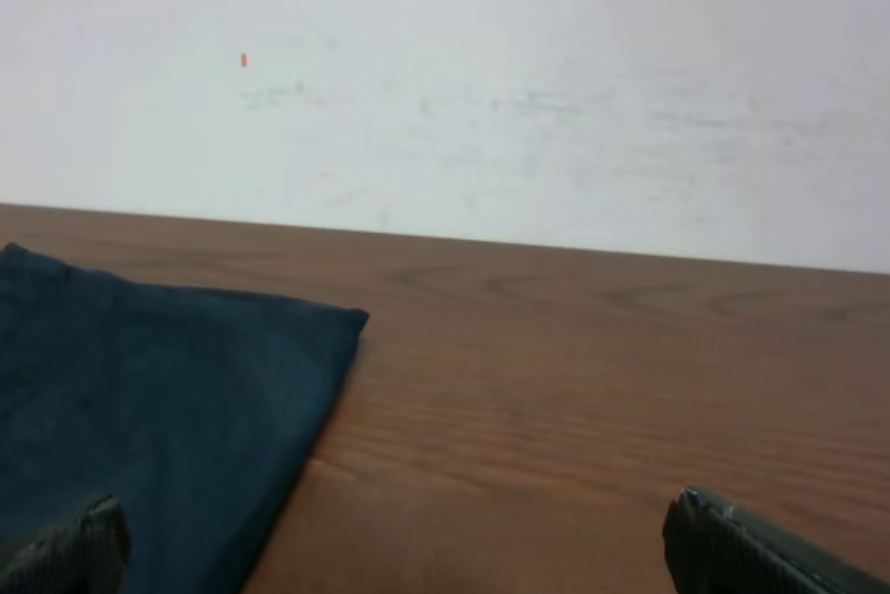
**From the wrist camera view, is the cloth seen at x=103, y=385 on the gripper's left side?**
Yep.

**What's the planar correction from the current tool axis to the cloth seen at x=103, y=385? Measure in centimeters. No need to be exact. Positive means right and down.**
(-17, 11)

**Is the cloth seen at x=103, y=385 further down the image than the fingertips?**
Nope.

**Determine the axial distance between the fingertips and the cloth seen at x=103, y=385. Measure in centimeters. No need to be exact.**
21

